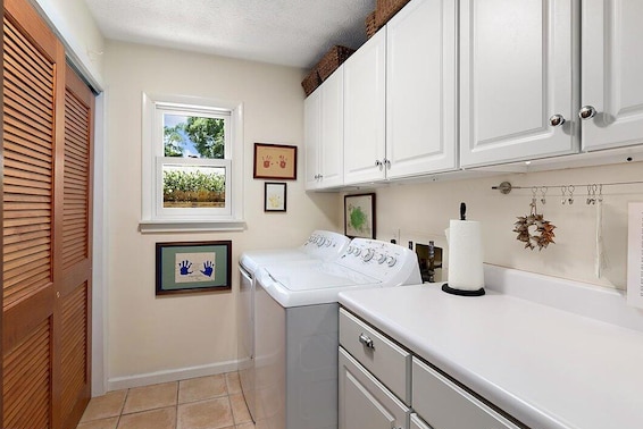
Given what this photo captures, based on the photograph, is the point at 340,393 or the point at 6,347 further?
the point at 340,393

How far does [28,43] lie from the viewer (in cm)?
119

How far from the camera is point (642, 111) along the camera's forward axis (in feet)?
2.35

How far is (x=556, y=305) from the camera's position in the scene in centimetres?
115

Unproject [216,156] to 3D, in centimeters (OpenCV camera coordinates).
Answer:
(-86, -48, 259)

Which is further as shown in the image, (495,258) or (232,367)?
(232,367)

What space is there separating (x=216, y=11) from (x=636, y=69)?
1.98m

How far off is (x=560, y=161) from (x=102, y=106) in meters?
2.58

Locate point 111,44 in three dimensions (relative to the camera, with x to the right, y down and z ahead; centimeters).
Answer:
(-149, -120, 222)

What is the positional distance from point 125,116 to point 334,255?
5.86 ft

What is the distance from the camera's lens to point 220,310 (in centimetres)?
250

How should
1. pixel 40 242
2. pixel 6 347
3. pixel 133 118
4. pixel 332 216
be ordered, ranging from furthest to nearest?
pixel 332 216 > pixel 133 118 > pixel 40 242 > pixel 6 347

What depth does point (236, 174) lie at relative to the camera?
255cm

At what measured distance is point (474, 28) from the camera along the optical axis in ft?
3.62

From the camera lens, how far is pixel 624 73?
2.45ft

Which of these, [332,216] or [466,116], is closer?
[466,116]

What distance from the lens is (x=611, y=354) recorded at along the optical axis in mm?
807

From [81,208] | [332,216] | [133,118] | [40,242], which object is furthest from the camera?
[332,216]

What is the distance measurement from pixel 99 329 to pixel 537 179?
269 centimetres

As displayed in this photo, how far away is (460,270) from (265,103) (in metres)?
2.01

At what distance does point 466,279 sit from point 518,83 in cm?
74

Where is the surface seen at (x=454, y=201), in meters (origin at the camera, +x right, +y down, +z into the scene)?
(0.67, -0.06, 1.64)

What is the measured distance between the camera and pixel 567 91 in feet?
2.78
